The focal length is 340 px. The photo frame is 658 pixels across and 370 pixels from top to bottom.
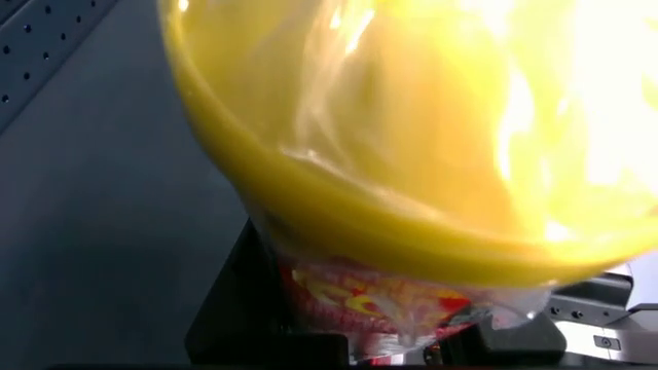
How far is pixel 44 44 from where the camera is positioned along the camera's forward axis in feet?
0.891

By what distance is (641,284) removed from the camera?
41.6 cm

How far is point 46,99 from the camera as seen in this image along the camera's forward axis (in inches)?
10.62

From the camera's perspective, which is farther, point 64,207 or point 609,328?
point 609,328

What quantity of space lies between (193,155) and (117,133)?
0.064m

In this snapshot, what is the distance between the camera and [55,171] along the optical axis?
0.781 ft

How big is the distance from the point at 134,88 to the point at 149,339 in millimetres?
208

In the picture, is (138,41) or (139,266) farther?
(138,41)

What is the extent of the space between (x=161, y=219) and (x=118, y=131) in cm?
8.9

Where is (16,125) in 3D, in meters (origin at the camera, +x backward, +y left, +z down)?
(-0.253, 0.236, -0.052)

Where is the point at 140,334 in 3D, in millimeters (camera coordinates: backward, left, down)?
(-198, 111, 83)

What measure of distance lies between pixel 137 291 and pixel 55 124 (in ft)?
0.508

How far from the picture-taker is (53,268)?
0.208 meters

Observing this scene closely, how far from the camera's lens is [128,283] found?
0.689 feet

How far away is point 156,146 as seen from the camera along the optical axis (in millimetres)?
260

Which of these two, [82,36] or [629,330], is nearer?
[82,36]

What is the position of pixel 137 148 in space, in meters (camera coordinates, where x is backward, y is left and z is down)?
(-0.258, 0.148, -0.035)

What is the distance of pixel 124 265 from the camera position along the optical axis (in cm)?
21.5

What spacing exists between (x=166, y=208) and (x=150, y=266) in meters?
0.042

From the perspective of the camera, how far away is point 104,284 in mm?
208

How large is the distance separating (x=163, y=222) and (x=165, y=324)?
67 mm

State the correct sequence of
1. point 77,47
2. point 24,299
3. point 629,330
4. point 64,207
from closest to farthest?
point 24,299 → point 64,207 → point 77,47 → point 629,330

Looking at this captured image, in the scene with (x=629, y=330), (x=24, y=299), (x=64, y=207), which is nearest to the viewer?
(x=24, y=299)
